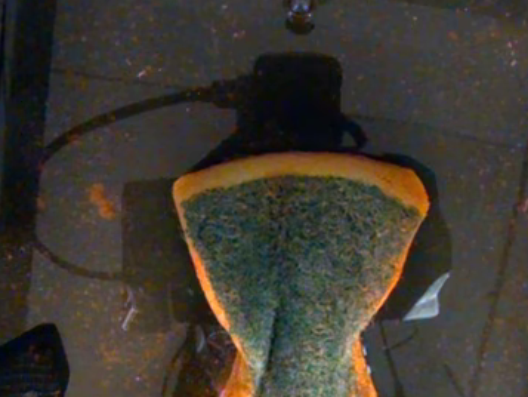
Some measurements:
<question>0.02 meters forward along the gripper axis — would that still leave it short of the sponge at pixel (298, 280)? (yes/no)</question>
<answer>no</answer>
